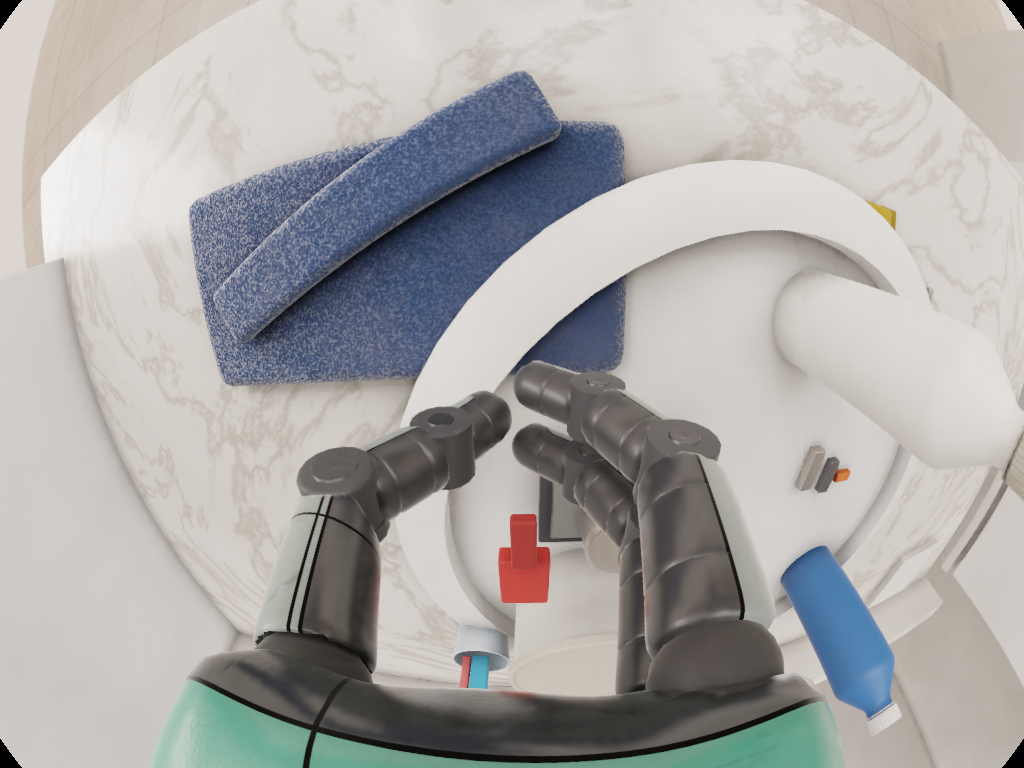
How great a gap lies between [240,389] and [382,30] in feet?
1.150

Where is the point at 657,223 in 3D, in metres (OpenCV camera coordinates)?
(0.090, -0.099, 0.206)

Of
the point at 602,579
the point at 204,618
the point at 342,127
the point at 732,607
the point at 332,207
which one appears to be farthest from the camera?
the point at 204,618

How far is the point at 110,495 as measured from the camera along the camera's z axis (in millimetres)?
341

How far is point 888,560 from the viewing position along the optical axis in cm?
43.5

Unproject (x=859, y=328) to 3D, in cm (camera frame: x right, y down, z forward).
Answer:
(21.2, -3.4, 15.7)

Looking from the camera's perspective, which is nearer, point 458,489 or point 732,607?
point 732,607

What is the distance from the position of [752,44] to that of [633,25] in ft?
0.348

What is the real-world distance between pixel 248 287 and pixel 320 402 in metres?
0.129

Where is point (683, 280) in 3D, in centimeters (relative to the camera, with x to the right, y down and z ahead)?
(12.4, -7.5, 24.6)

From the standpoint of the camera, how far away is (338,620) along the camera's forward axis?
0.153ft

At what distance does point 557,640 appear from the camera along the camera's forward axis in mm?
266

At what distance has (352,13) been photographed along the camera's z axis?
0.567ft

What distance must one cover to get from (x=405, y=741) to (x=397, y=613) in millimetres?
548

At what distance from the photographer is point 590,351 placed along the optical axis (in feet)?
0.833

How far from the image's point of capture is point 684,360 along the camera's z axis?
27.0 centimetres

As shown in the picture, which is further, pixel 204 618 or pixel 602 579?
pixel 204 618

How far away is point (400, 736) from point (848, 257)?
1.289 ft

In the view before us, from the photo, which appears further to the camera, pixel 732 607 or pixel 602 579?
pixel 602 579

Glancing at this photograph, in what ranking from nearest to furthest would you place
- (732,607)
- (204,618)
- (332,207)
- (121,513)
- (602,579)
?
(732,607) < (332,207) < (602,579) < (121,513) < (204,618)

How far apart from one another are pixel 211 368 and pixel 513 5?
0.428 metres

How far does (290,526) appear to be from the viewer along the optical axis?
2.51 inches

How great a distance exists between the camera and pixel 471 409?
0.113 m
